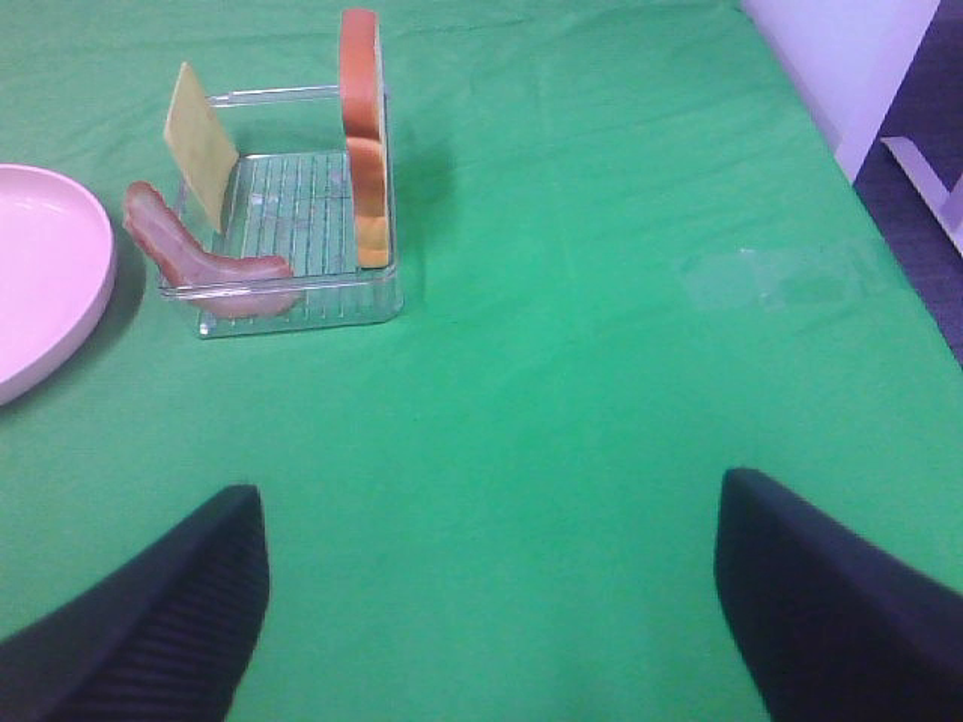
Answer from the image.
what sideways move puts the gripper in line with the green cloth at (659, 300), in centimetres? right: 11.8 cm
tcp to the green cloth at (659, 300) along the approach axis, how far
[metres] 0.341 m
